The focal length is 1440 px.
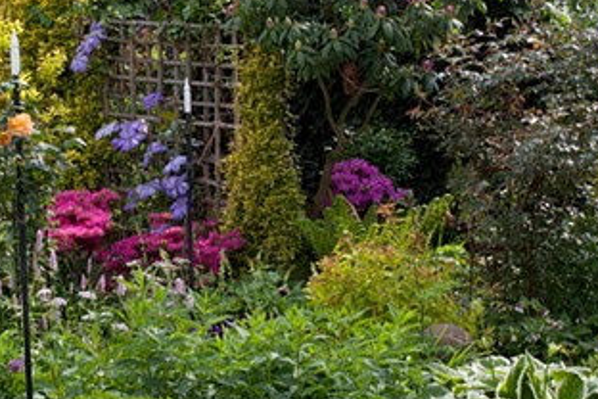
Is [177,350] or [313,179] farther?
[313,179]

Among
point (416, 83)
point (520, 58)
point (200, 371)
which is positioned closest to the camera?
point (200, 371)

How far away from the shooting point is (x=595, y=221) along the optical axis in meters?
6.84

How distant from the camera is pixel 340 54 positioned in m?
8.51

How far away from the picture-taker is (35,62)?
1030cm

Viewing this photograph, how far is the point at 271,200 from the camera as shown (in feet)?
29.0

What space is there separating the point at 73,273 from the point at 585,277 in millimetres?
3496

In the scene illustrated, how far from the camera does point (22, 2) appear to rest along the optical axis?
33.9 feet

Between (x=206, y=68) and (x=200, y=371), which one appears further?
(x=206, y=68)

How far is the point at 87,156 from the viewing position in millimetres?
10147

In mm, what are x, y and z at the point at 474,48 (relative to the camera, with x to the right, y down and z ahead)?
(880, -757, 7402)

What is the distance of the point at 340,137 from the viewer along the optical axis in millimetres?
9089

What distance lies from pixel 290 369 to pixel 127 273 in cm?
340

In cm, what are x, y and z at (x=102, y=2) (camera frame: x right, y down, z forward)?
(-141, -142, 1037)

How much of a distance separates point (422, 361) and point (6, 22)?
203 inches

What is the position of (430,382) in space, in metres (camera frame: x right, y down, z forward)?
(0.51, 0.71, 5.61)

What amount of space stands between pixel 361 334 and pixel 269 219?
3.18 metres

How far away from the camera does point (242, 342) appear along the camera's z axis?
549 centimetres

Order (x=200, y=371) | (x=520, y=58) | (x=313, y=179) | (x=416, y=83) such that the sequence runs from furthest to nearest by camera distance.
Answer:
(x=313, y=179) > (x=416, y=83) > (x=520, y=58) > (x=200, y=371)

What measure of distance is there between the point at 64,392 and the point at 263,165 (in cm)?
359

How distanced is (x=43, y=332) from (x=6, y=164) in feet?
2.80

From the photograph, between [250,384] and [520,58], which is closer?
[250,384]

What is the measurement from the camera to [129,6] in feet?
33.2
